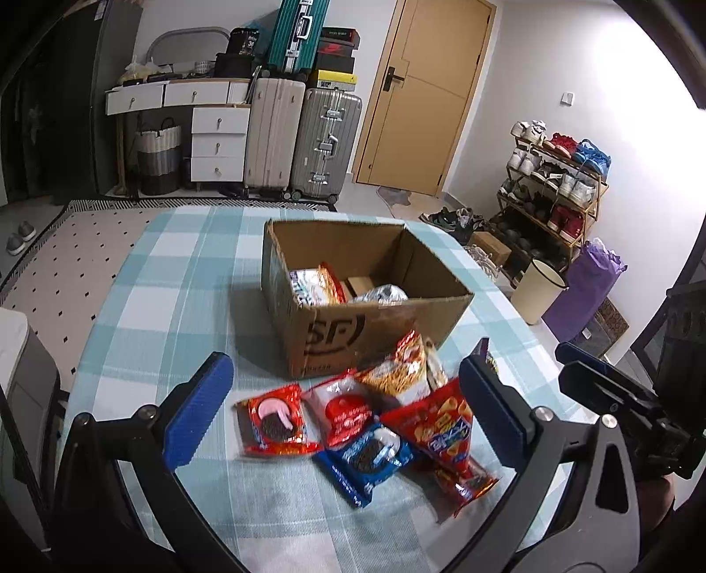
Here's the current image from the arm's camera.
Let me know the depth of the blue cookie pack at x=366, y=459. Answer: Looks like 0.190 m.
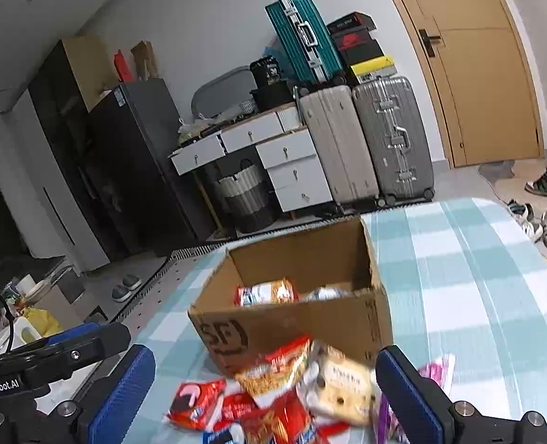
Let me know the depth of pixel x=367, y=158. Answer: Looks like 1.566 m.
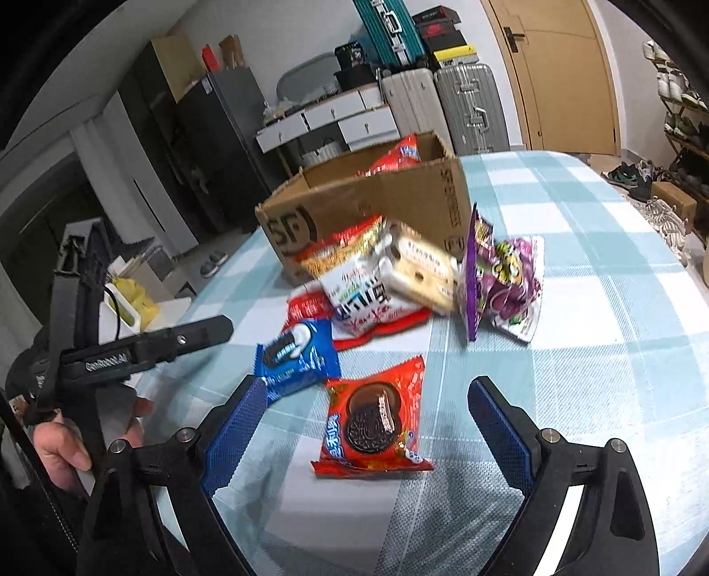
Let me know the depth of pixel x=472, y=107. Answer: Looks like 1.116 m.
